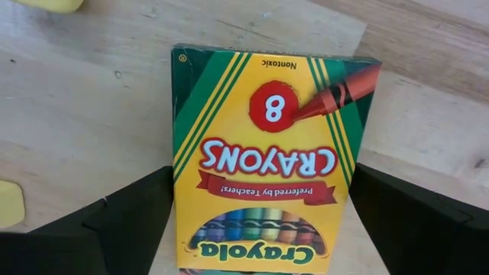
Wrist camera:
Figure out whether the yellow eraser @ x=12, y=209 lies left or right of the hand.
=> left
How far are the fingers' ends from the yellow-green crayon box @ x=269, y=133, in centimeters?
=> 3.0 centimeters
